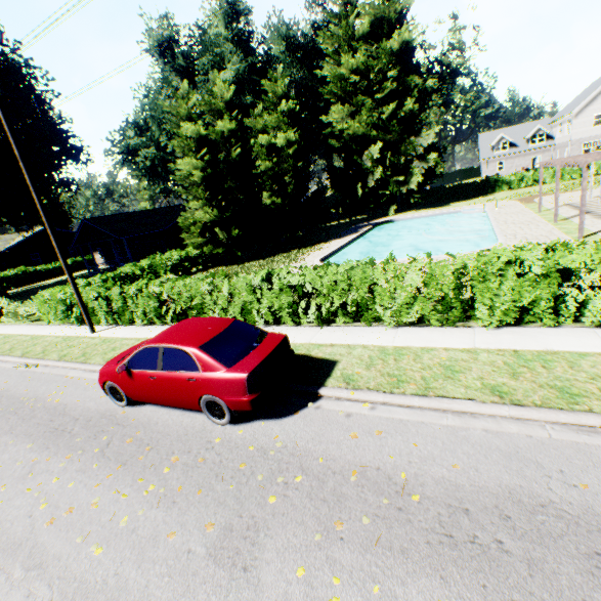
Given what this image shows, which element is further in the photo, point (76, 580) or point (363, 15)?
point (363, 15)

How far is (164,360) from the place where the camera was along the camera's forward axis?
6570 mm

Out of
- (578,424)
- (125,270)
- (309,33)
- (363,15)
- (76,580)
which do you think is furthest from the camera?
(309,33)

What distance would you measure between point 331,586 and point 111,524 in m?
3.24

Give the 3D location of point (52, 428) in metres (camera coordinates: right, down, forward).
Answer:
(-5.60, 2.90, 7.33)

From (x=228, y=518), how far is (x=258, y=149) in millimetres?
31667

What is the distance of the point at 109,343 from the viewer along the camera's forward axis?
1214 cm

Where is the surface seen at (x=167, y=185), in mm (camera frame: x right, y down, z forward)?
(-20268, -17371, 50096)

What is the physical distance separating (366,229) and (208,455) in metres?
27.5

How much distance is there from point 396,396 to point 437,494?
1.98 meters

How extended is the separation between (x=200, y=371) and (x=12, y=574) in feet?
11.3

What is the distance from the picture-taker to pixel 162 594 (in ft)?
11.7

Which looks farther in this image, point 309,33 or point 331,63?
point 309,33

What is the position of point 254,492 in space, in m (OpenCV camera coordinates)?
(-0.66, 2.76, 4.63)

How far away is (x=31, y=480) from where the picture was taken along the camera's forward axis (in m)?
5.77

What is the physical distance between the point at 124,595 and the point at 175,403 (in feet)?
11.1

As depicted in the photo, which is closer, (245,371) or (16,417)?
(245,371)

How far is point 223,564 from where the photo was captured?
3749 mm

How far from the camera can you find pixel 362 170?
1528 inches

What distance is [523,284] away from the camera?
7198 millimetres

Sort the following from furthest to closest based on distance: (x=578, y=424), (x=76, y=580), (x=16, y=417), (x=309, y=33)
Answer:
(x=309, y=33) > (x=16, y=417) > (x=578, y=424) > (x=76, y=580)

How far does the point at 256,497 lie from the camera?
4.56 metres

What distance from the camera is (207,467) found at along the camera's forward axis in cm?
529
